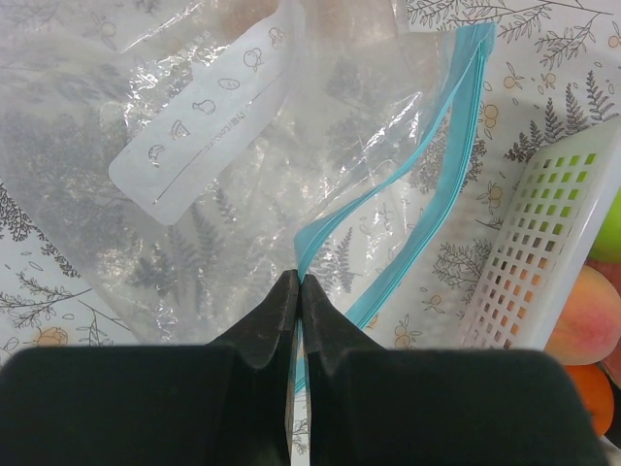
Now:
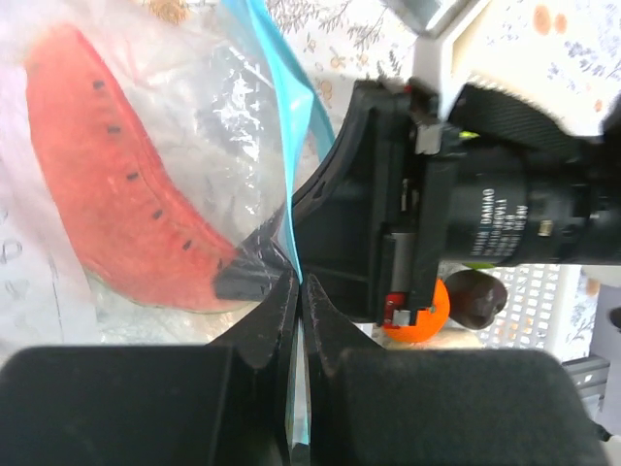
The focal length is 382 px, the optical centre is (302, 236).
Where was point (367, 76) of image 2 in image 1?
[549, 103]
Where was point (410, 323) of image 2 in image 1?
moved
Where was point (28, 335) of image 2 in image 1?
[117, 337]
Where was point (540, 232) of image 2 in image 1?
out of view
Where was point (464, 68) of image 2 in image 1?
out of view
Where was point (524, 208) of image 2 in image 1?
out of view
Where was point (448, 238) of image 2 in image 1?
moved
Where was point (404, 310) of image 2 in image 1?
moved
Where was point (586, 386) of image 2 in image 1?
out of view
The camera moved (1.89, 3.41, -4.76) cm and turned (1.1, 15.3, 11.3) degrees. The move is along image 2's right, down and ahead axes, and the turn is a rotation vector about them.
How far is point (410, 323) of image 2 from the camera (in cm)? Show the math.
Match in image 1: it moved, so can't triangulate
Depth: about 16.3 cm
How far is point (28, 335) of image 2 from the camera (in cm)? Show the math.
Match in image 1: (117, 337)
Lens distortion: small
Without the rotation = (117, 337) rotated by (-1.1, -15.3, -11.3) degrees = (-2, 417)
Parallax in y = 417 - 335 = 82 px
Pixels from centre = 417 - 236 = 181 px
Depth = (focal length * move down - pixels from centre * move ahead) / parallax = (382 * 3.41 - 181 * (-4.76)) / 82 = (1302.62 - (-861.56)) / 82 = 2164.18 / 82 = 26.4 cm
